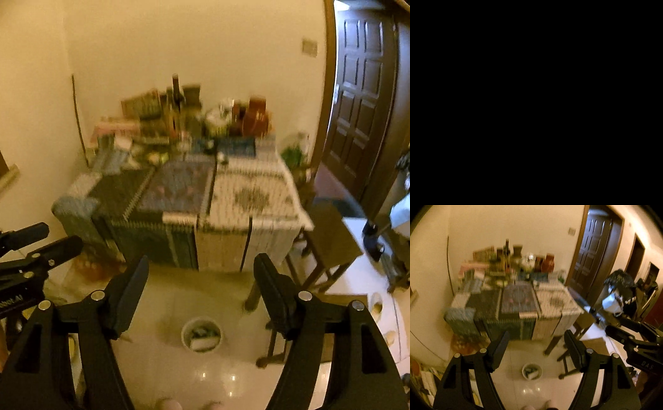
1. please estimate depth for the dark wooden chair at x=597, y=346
It's roughly 64.1 centimeters from the lens.
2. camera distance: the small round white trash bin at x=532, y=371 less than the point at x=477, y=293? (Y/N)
N
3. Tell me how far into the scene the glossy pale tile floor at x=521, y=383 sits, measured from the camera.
Roughly 69.5 centimeters.
